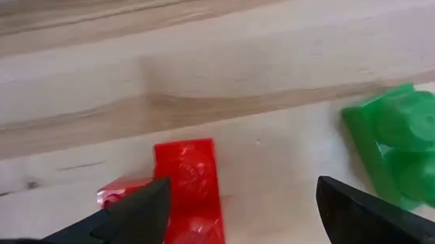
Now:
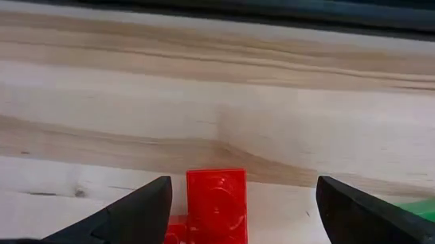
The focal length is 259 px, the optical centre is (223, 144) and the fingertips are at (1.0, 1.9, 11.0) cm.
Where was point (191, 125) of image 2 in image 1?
[120, 86]
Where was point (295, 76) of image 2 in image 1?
[210, 5]
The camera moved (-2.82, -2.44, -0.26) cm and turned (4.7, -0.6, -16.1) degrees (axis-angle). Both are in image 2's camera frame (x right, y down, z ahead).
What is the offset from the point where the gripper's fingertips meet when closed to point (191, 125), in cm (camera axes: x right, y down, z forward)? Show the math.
Same point in image 1: (120, 86)
Lens distortion: small
With the camera's turn undone = (120, 86) rotated by (-4.7, 0.6, 16.1) degrees = (142, 83)
Parallax in x = 142 - 191 = -49 px
Pixels from centre = 142 - 223 = -81 px
Depth = (focal length × move right - pixels from centre × move ahead) / parallax = (259 × (-2.82) - (-81) × (-0.26)) / (-49) = (-730.38 - 21.06) / (-49) = -751.44 / (-49) = 15.3 cm
Right of the camera = (x - centre x) × depth / focal length = (191 - 223) × 15.3 / 259 = -1.9 cm
Down from the camera = (y - centre y) × depth / focal length = (125 - 144) × 15.3 / 259 = -1.1 cm
From the fingertips = (right, down, depth) - fingertips = (-1.9, -1.1, 15.3) - (1.0, 1.9, 11.0) = (-2.9, -3.0, 4.3) cm
Would the fingertips close on that exact spot? no
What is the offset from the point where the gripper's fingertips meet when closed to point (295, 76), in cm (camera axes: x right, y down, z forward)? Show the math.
Same point in image 1: (210, 5)
Lens distortion: small
With the camera's turn undone = (210, 5) rotated by (-4.7, 0.6, 16.1) degrees = (248, 33)
Parallax in x = 248 - 295 = -47 px
Pixels from centre = 248 - 223 = 25 px
Depth = (focal length × move right - pixels from centre × move ahead) / parallax = (259 × (-2.82) - 25 × (-0.26)) / (-47) = (-730.38 - (-6.5)) / (-47) = -723.88 / (-47) = 15.4 cm
Right of the camera = (x - centre x) × depth / focal length = (295 - 223) × 15.4 / 259 = 4.3 cm
Down from the camera = (y - centre y) × depth / focal length = (76 - 144) × 15.4 / 259 = -4.0 cm
From the fingertips = (right, down, depth) - fingertips = (4.3, -4.0, 15.4) - (1.0, 1.9, 11.0) = (3.3, -5.9, 4.4) cm
Would the fingertips close on that exact spot? no
